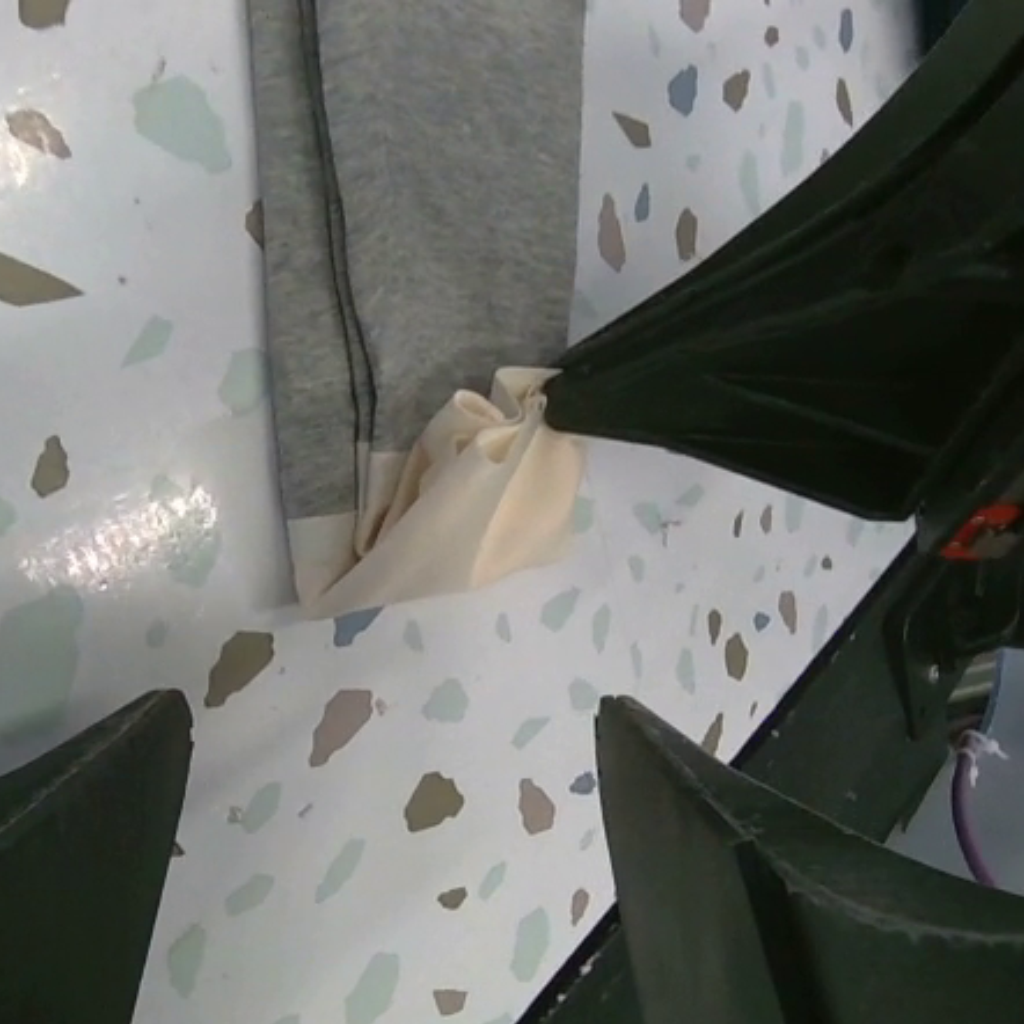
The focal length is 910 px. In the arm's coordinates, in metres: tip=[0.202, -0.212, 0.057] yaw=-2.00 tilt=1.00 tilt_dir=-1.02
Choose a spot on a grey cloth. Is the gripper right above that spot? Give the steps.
Grey cloth: at (418, 126)
Spot straight below the gripper: (243, 669)
Gap right in the image ≈ 0.034 m
Gap up in the image ≈ 0.113 m
Image right, in the arm's axes = (cos(yaw), sin(yaw)) = (cos(-2.00), sin(-2.00)) = (-0.416, -0.909)
Image up, in the arm's axes = (-sin(yaw), cos(yaw)) = (0.909, -0.416)
Move = gap right × image right + gap up × image up = 0.034 × (-0.416, -0.909) + 0.113 × (0.909, -0.416) = (0.089, -0.078) m
Target = tip + move = (0.202, -0.212) + (0.089, -0.078) = (0.291, -0.290) m
Length of the move = √(0.089² + (-0.078)²) = 0.118 m
Lined up (within 0.02 m)? 0.118 ≥ 0.02, so no
